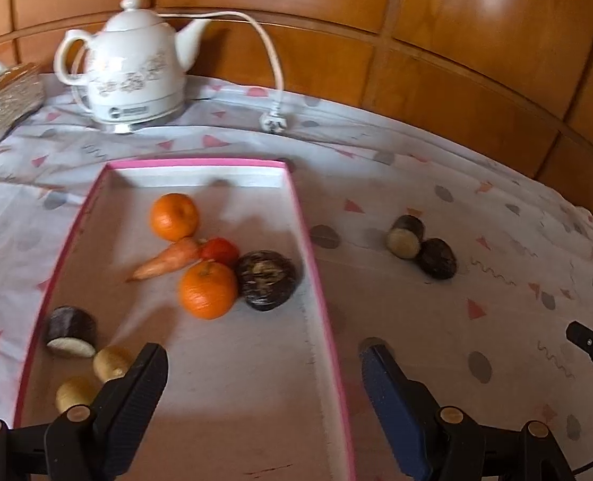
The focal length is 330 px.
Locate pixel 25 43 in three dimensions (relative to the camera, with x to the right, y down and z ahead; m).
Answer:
(-0.572, -0.456, 0.426)

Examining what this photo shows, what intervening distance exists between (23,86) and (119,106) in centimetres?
25.1

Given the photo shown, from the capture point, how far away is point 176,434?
15.4cm

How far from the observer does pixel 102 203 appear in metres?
0.272

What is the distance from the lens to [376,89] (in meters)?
0.487

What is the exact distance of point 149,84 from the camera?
0.363 m

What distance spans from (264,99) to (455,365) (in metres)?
0.448

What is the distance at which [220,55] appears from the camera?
471 millimetres

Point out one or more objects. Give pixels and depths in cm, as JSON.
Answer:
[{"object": "pink tray", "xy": [258, 394], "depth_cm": 18.3}]

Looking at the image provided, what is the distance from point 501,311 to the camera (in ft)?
0.948

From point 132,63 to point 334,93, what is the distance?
316mm

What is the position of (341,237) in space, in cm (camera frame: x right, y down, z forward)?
(4.2, -0.3, 30.6)

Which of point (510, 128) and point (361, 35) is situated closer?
point (361, 35)

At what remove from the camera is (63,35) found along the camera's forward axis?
43.1cm

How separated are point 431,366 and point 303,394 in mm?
107

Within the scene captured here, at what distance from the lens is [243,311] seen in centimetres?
22.5

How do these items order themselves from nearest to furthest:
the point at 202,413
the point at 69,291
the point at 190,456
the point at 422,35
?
the point at 190,456 → the point at 202,413 → the point at 69,291 → the point at 422,35

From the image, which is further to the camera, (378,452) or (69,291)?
(69,291)
